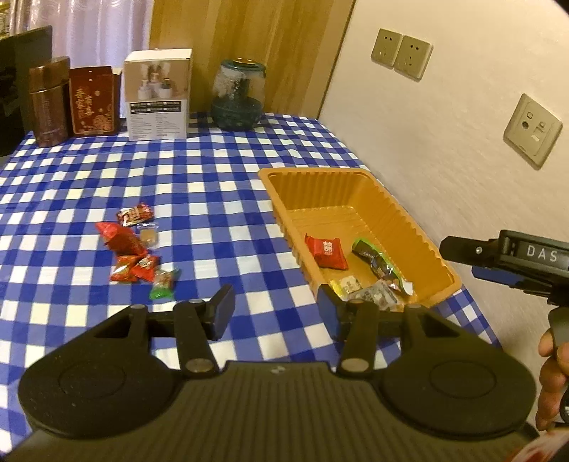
which one is more distant the point at 229,215 or the point at 243,314
point at 229,215
How far away from the viewer does the point at 439,285 sit (inches)? A rough figure will do. Leave out the unit.
13
what depth is the point at 194,222 at
Measure in inches. A rough figure will do. Leave out the unit.
15
Is distance camera to the point at 459,191 smaller than 6 inches? Write 1 for yes and 0 for no.
0
Which is closest to the camera between the point at 319,350 and the point at 117,182?
point at 319,350
